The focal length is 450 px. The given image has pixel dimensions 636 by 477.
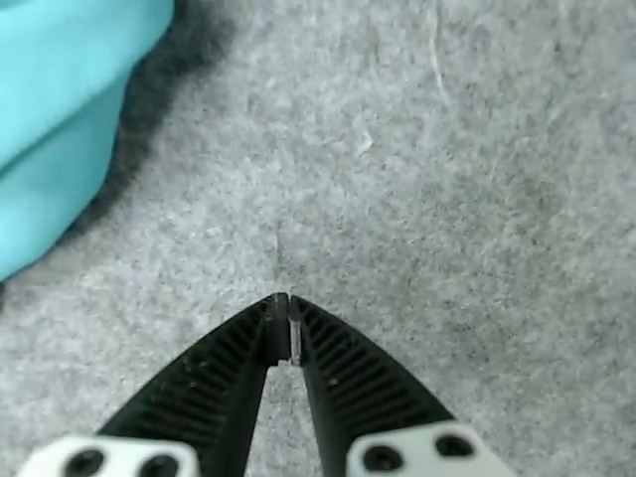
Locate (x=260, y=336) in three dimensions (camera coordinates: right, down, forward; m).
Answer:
(-0.011, 0.025, 0.110)

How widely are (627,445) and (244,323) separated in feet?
0.416

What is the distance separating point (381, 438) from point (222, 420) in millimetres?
29

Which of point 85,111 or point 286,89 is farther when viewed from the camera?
point 286,89

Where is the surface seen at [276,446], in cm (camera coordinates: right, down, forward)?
(-1.0, 6.6, 14.2)

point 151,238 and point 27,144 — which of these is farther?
point 151,238

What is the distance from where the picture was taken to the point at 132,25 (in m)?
0.088

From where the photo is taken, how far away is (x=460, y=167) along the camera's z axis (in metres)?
0.127

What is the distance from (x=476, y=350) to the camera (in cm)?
13.5

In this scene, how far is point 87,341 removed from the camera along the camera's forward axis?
0.441 ft

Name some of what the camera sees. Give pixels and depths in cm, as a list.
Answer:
- teal shirt [60, 98]: 8.8 cm

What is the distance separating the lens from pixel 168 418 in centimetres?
8.4

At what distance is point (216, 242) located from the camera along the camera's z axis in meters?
0.130

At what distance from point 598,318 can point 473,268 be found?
0.133ft

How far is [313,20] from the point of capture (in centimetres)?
12.0

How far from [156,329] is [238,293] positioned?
0.088 ft

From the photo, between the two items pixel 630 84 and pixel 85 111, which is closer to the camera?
pixel 85 111

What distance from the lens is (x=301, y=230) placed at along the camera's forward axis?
0.129 metres
